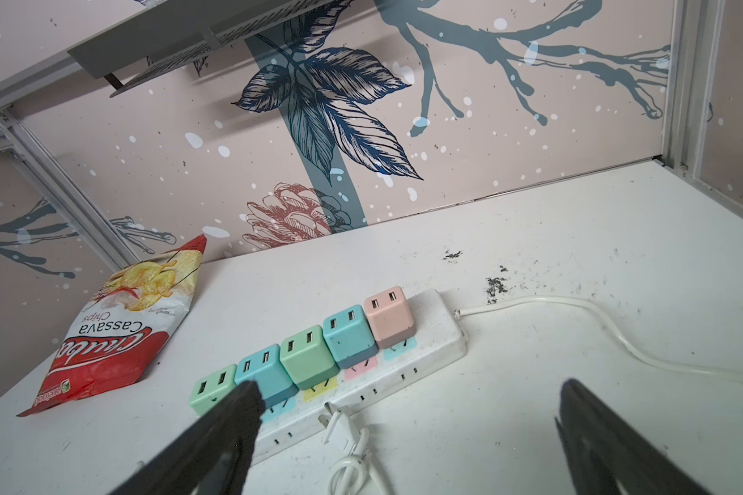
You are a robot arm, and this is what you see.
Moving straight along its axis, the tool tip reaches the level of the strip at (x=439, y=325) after 168 mm.
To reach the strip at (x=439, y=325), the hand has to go right.
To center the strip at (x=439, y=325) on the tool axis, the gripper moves 33 mm to the right and 139 mm down.
